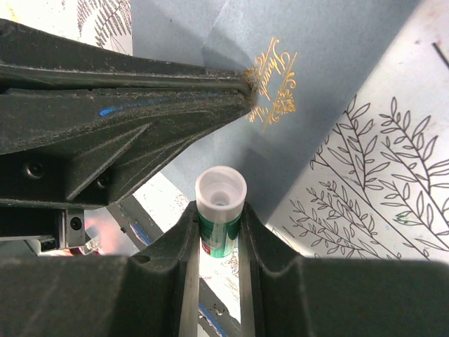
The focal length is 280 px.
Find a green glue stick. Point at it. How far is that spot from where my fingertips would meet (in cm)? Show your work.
Where the fingertips would meet: pixel (222, 207), depth ≈ 14.9 cm
Green glue stick: pixel (220, 186), depth ≈ 11.1 cm
Ahead = object depth − fingertip depth = 11.1 − 14.9 = -3.8 cm
Right of the fingertips ≈ 0.0 cm
Down from the fingertips ≈ -1.3 cm
Distance = √(ahead² + right² + down²) = √((-3.8)² + 0.0² + (-1.3)²) = 4.0 cm
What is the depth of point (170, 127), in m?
0.102
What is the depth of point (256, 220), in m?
0.111
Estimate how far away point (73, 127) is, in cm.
7.8
